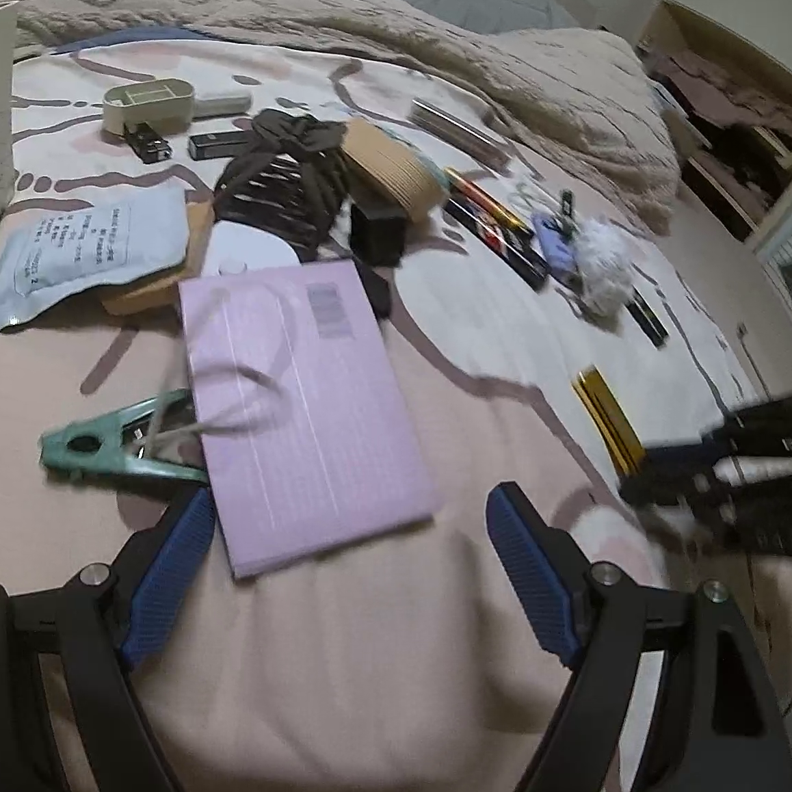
Do you know how wide the flat lilac packet is, in cm? A rough figure will do. Answer in a sentence.
In reality, the flat lilac packet is 6 centimeters wide.
how far is it the tan block at x=392, y=169 to the flat lilac packet at x=297, y=388
Use cm. A rough figure will do. Answer in a sentence.
The tan block and the flat lilac packet are 14 centimeters apart.
So how far is the blue-white pouch at x=85, y=258 from the green clamp at x=119, y=449, in cm? A rough figure will do. Answer in a sentence.
The actual distance between the blue-white pouch and the green clamp is close to 8 centimeters.
Tell me the distance between the camera and the green clamp. Use cm. A rough figure will do. Answer in a sentence.
The green clamp appears at a camera distance of 11 centimeters.
